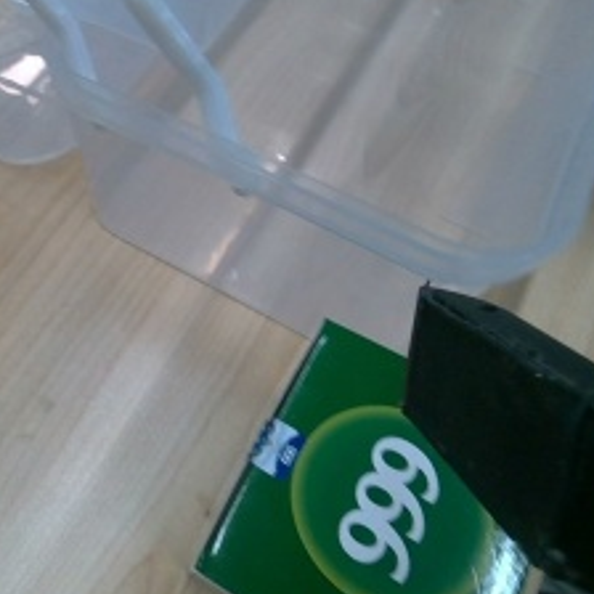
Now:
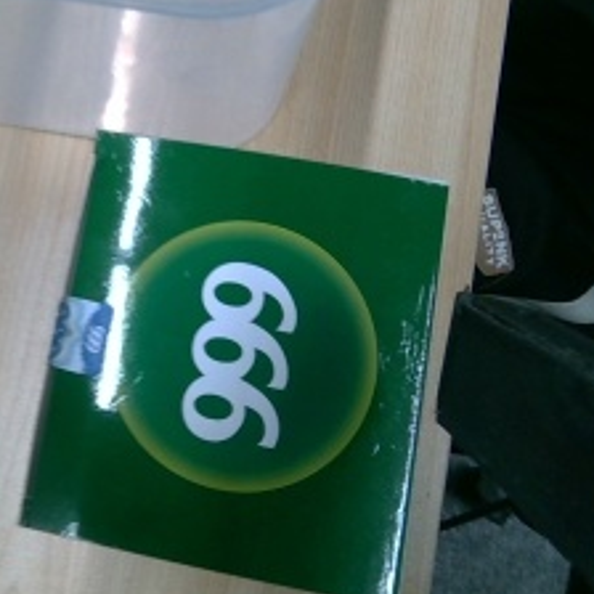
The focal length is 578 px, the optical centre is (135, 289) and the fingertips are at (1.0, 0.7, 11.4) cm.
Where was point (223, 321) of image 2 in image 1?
[383, 476]
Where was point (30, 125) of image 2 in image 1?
[225, 292]
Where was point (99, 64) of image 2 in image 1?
[297, 268]
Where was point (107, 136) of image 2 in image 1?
[326, 321]
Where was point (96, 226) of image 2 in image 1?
[308, 378]
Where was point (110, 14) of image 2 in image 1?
[322, 238]
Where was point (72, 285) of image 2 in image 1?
[281, 412]
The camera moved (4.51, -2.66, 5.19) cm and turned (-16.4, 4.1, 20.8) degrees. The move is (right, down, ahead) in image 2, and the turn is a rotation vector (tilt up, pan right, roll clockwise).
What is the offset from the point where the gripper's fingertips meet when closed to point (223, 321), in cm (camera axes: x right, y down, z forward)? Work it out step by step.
In image 1: (383, 476)
Lens distortion: small
Corrected for the turn = (383, 476) rotated by (16.4, -4.1, -20.8) degrees = (348, 219)
Parallax in x = 348 - 223 = 125 px
Pixels from centre = 348 - 135 = 213 px
Depth = (focal length * move right - pixels from centre * move ahead) / parallax = (578 * 4.51 - 213 * 5.19) / 125 = (2606.78 - 1105.47) / 125 = 1501.31 / 125 = 12.0 cm
Right of the camera = (x - centre x) * depth / focal length = (223 - 135) * 12.0 / 578 = 1.8 cm
Down from the camera = (y - centre y) * depth / focal length = (321 - 289) * 12.0 / 578 = 0.7 cm
Offset = (right, down, depth) - fingertips = (1.8, 0.7, 12.0) - (1.0, 0.7, 11.4) = (0.8, 0.0, 0.6) cm
Between the fingers? maybe
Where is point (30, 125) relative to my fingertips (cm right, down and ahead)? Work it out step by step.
In image 1: (225, 292)
Lens distortion: small
Corrected for the turn = (225, 292) rotated by (16.4, -4.1, -20.8) degrees = (151, 100)
Parallax in x = 151 - 30 = 121 px
Pixels from centre = 151 - 135 = 16 px
Depth = (focal length * move right - pixels from centre * move ahead) / parallax = (578 * 4.51 - 16 * 5.19) / 121 = (2606.78 - 83.04) / 121 = 2523.74 / 121 = 20.9 cm
Right of the camera = (x - centre x) * depth / focal length = (30 - 135) * 20.9 / 578 = -3.8 cm
Down from the camera = (y - centre y) * depth / focal length = (125 - 289) * 20.9 / 578 = -5.9 cm
Offset = (right, down, depth) - fingertips = (-3.8, -5.9, 20.9) - (1.0, 0.7, 11.4) = (-4.8, -6.6, 9.5) cm
Between the fingers? no
